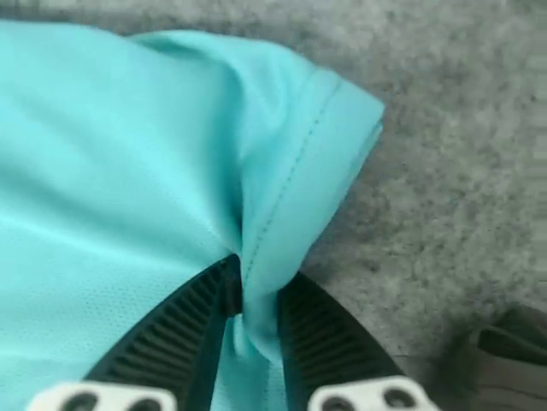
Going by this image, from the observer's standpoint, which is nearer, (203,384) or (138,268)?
(203,384)

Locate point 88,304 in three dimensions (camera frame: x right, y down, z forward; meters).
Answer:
(-0.057, 0.029, 0.115)

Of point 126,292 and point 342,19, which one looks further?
point 126,292

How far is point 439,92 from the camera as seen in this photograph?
0.331 ft

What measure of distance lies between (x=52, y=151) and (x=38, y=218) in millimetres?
19

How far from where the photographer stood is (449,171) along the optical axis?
109 millimetres

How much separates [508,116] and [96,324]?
5.15 inches

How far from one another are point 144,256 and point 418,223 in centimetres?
8.1

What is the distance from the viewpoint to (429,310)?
0.407 feet

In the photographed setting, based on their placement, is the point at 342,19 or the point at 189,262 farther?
the point at 189,262

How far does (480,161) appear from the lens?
0.353 feet

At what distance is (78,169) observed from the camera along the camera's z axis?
107 millimetres

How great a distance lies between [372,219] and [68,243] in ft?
0.288

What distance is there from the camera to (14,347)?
0.375ft

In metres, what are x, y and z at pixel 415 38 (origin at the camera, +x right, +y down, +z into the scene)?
(0.033, -0.042, 0.096)

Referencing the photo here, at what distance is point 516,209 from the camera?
0.370 ft

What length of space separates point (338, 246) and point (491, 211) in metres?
0.045

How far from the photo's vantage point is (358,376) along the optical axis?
8.3 centimetres

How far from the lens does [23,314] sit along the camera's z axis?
0.112 meters

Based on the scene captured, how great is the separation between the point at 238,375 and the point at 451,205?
0.083m

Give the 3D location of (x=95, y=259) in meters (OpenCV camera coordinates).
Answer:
(-0.054, 0.016, 0.113)
